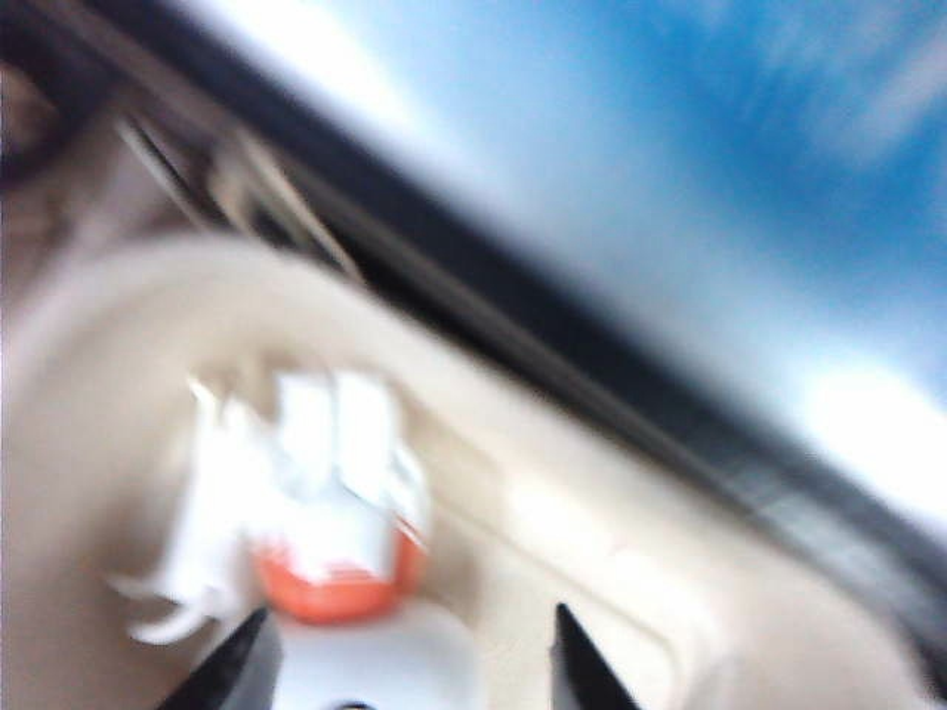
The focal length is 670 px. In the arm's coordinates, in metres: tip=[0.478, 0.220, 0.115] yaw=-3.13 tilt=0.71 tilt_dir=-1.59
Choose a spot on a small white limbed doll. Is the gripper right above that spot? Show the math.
Small white limbed doll: pixel (305, 444)
Going straight down, the gripper lands at: (442, 547)
Error right in the picture ≈ -0.030 m
Error up in the picture ≈ 0.024 m
Picture right, in the arm's axes = (cos(yaw), sin(yaw)) = (cos(-3.13), sin(-3.13)) = (-1.000, -0.012)
Picture up, in the arm's axes = (-sin(yaw), cos(yaw)) = (0.012, -1.000)
Move = error right · picture right + error up · picture up = -0.030 · (-1.000, -0.012) + 0.024 · (0.012, -1.000) = (0.030, -0.024) m
Target = tip + move = (0.478, 0.220) + (0.030, -0.024) = (0.508, 0.196) m
Distance to move = √(0.030² + (-0.024)²) = 0.038 m
Lined up (within 0.02 m)? 0.038 ≥ 0.02, so no
